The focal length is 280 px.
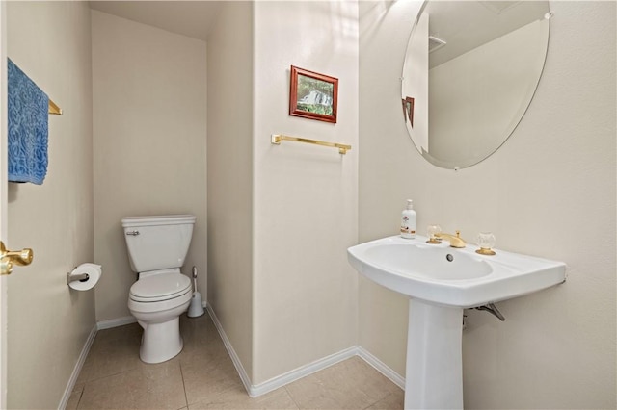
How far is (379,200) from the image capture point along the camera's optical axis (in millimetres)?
1603

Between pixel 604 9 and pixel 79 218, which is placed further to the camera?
pixel 79 218

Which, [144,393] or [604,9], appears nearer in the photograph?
[604,9]

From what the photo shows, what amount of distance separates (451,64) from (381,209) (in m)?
0.78

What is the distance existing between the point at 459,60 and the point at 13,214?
178 centimetres

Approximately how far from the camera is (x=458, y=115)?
123cm

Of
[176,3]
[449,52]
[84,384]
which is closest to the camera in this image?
[449,52]

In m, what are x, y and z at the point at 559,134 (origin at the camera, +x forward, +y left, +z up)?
(0.92, -0.83, 0.24)

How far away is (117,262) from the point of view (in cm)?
216

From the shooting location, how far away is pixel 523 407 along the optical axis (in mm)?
1032

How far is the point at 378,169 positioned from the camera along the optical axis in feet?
5.27

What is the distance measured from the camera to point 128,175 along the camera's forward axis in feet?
7.11

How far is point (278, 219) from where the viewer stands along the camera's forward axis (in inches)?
57.4

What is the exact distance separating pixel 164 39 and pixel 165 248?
1699 millimetres

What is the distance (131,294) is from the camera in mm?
1657

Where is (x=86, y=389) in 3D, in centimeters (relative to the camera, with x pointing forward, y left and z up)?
(146, 118, -98)

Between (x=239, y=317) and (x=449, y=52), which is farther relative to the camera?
(x=239, y=317)

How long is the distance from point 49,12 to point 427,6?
1.70 m

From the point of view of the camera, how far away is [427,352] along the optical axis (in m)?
1.01

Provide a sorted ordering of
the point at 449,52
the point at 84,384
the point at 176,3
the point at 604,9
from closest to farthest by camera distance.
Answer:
the point at 604,9, the point at 449,52, the point at 84,384, the point at 176,3

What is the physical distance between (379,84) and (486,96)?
62cm

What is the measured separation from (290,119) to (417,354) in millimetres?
1223

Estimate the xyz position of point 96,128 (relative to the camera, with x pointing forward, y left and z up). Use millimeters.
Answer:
(2062, 1581, 573)
